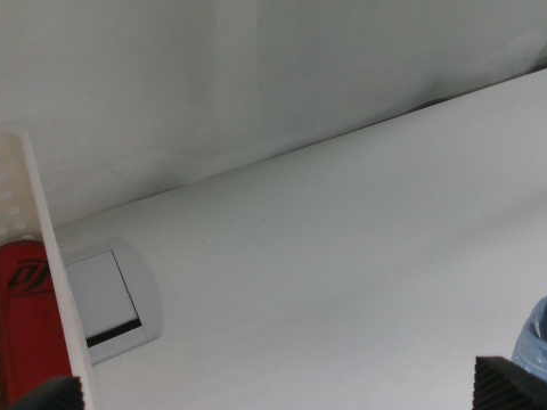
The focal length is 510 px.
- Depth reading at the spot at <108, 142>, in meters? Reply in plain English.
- The depth is 0.476 m.
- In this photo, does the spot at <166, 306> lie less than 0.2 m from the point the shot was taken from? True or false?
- False.
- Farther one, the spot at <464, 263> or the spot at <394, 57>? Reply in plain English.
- Farther: the spot at <394, 57>
